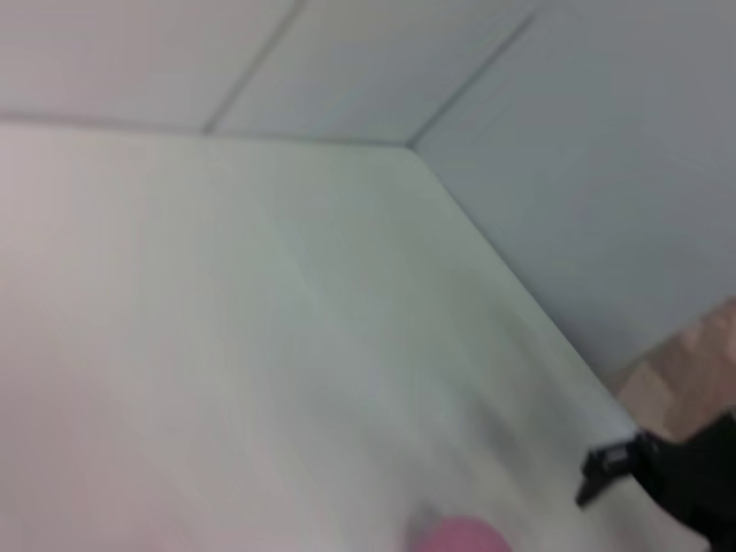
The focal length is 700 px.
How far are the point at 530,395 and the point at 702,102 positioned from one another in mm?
368

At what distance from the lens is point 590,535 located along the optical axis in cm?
61.9

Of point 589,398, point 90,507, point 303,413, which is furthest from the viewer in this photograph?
point 589,398

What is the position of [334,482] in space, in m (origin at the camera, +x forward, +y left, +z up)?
(0.451, 0.017, -0.131)

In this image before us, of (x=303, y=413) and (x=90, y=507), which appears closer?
(x=90, y=507)

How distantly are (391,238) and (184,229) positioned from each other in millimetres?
272

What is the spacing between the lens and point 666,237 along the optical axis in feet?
2.658

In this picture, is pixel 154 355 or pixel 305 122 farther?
pixel 305 122

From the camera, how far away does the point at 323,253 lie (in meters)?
0.619

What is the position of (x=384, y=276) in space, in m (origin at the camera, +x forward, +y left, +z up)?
(0.668, -0.023, 0.003)

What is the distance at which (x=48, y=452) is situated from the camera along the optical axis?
33.8 centimetres

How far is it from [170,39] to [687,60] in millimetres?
568

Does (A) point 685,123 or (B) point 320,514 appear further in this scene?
(A) point 685,123

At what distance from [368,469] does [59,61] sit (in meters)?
0.324

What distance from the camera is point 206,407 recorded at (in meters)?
0.419

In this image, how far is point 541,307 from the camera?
89.7 cm

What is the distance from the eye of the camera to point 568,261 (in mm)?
871

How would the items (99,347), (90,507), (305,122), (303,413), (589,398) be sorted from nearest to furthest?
(90,507), (99,347), (303,413), (305,122), (589,398)

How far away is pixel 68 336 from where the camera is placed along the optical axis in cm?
38.5

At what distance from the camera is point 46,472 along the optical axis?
0.331m

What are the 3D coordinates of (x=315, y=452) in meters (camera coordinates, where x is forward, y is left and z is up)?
(0.456, 0.029, -0.113)

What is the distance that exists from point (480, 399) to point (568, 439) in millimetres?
131

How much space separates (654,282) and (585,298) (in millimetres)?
81
